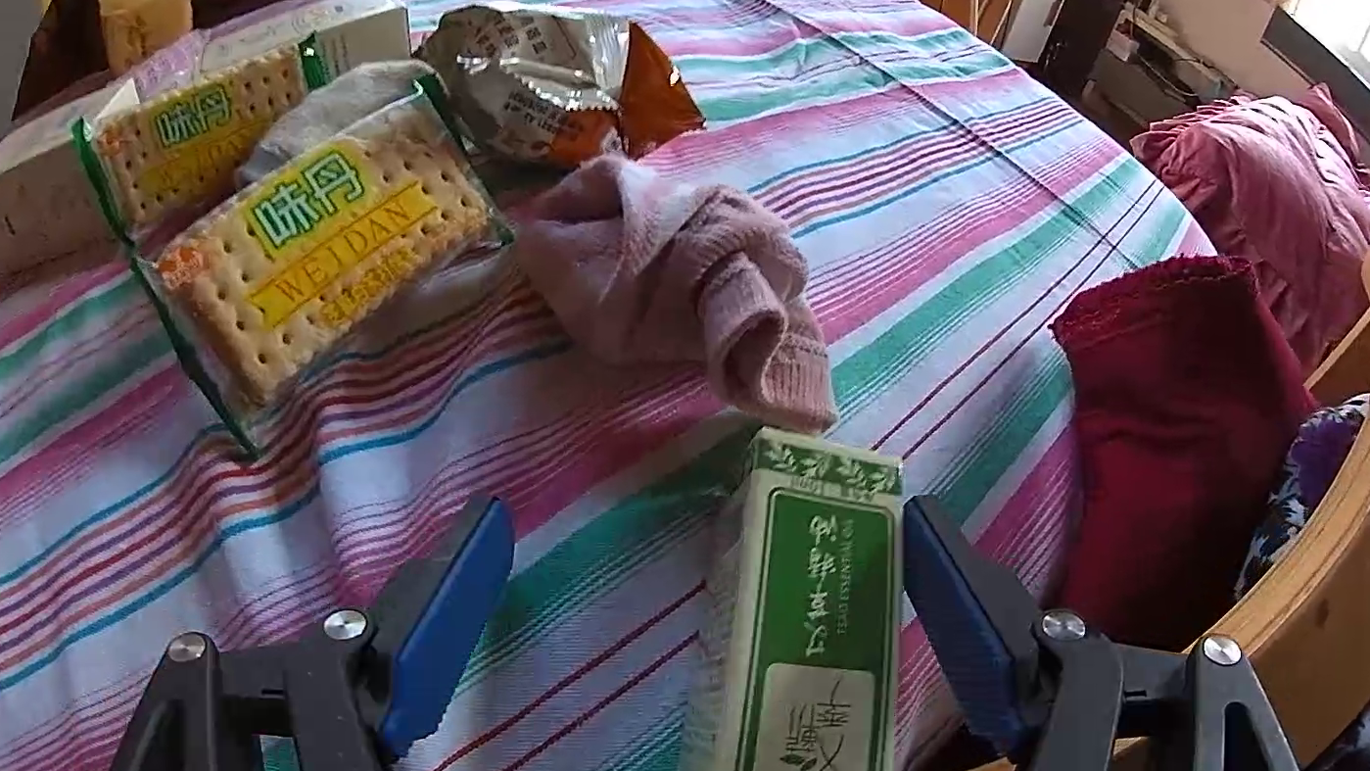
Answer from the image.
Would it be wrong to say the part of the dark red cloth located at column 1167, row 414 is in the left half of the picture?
Yes.
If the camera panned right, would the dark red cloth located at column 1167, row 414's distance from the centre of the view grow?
No.
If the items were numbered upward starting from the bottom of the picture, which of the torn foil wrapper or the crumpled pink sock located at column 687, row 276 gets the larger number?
The torn foil wrapper.
